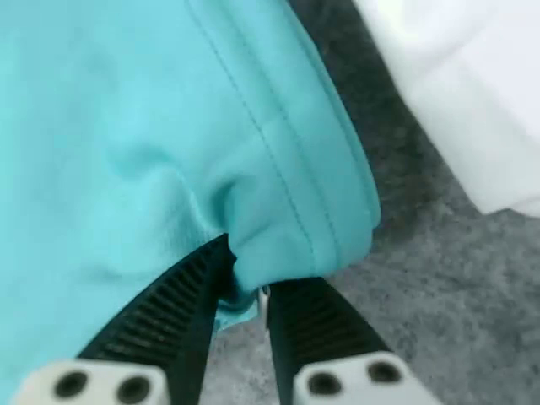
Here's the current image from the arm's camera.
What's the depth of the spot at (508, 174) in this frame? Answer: 8.5 cm
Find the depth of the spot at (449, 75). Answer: 8.9 cm
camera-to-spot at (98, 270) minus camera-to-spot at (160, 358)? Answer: 6.5 cm
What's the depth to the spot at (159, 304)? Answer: 9.8 cm
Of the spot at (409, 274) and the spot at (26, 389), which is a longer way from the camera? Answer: The spot at (409, 274)
